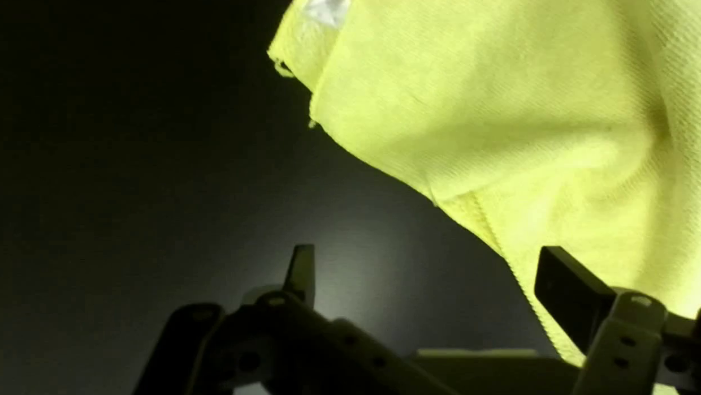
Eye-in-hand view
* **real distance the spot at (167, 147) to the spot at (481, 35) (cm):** 18.9
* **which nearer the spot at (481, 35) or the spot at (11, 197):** spot at (481, 35)
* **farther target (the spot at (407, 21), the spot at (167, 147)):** spot at (167, 147)
